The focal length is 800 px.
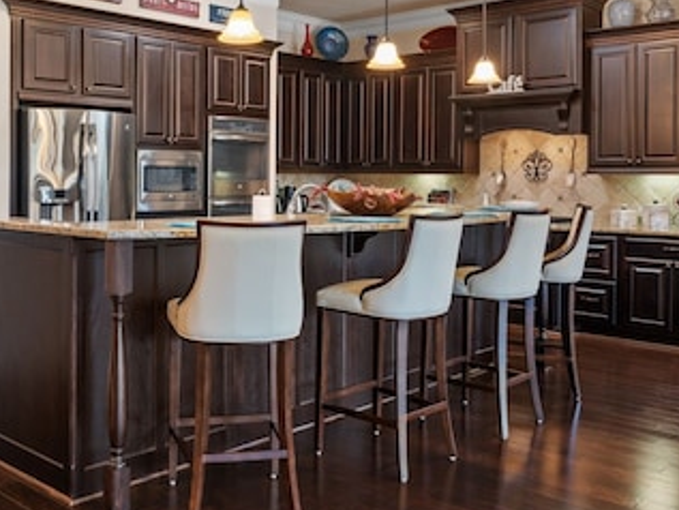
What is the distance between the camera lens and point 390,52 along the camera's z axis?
443cm

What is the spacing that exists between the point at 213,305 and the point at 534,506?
145cm

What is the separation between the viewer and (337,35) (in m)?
8.09

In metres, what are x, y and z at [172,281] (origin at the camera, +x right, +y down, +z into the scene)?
(-0.69, 0.11, 3.23)

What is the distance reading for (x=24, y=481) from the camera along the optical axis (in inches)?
124

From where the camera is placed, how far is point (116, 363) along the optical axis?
9.38ft

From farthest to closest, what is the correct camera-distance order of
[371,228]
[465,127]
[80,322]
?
[465,127], [371,228], [80,322]

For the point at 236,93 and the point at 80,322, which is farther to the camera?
the point at 236,93

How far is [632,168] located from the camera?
6.57m

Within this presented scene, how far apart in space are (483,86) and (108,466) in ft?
16.8

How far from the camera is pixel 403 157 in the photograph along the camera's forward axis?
787 centimetres

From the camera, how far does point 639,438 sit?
161 inches

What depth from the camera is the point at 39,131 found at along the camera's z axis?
5010 millimetres

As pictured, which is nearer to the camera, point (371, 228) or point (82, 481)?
point (82, 481)

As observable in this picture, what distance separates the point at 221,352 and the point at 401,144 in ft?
15.7

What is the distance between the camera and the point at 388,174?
8231mm

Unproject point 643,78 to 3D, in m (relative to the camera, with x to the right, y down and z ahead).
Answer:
(2.28, -1.36, 6.42)

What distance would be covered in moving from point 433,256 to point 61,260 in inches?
60.0

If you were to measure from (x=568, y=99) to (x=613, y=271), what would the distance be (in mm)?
1430

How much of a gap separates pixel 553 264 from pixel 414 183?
3.88 m

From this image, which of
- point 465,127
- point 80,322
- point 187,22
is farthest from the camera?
point 465,127

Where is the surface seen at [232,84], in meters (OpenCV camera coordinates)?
(-0.89, -1.41, 6.47)

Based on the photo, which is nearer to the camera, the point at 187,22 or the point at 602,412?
the point at 602,412
